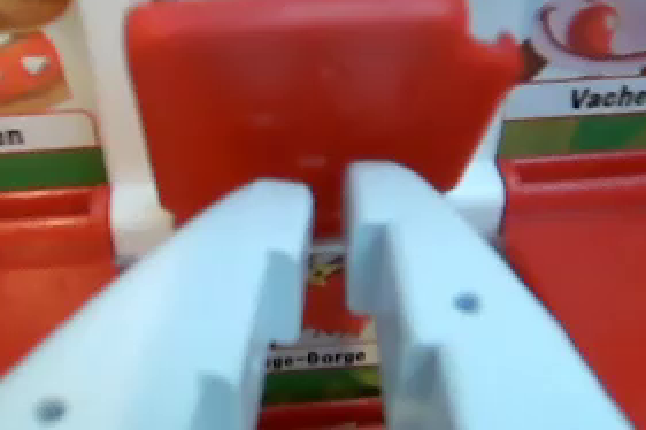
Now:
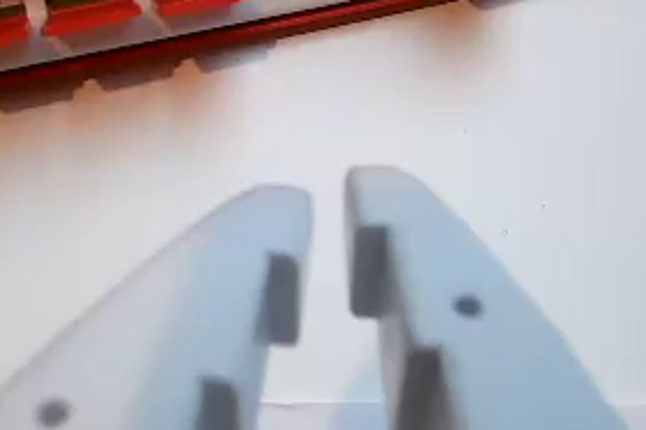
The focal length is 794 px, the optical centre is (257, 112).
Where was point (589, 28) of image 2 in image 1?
out of view
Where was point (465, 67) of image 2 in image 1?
out of view
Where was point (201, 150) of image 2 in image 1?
out of view
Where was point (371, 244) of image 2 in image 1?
on the gripper
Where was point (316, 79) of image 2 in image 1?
out of view
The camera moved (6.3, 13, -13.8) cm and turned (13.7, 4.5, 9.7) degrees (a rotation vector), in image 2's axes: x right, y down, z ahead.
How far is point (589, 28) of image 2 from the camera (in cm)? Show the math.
Same point in image 1: out of view, so can't triangulate
Depth ≈ 26.5 cm
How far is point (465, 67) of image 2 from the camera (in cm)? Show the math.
Same point in image 1: out of view, so can't triangulate
Depth ≈ 25.8 cm
